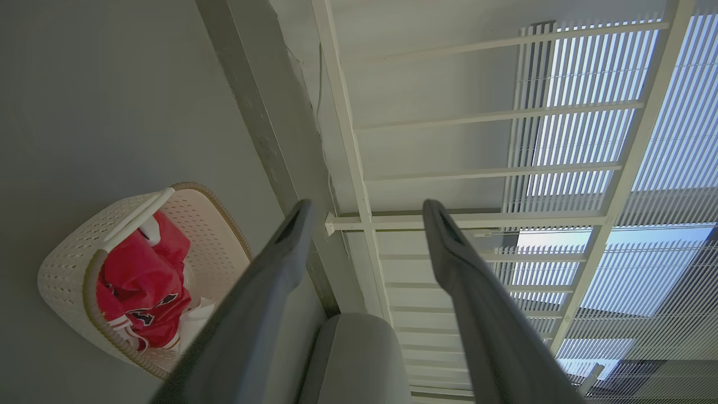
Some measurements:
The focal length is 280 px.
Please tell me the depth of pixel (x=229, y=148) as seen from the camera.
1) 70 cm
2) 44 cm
1
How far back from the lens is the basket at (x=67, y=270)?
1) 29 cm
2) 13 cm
1
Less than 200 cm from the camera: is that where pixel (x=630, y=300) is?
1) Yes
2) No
1
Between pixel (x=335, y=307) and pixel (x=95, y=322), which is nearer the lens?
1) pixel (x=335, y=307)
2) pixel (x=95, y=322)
2
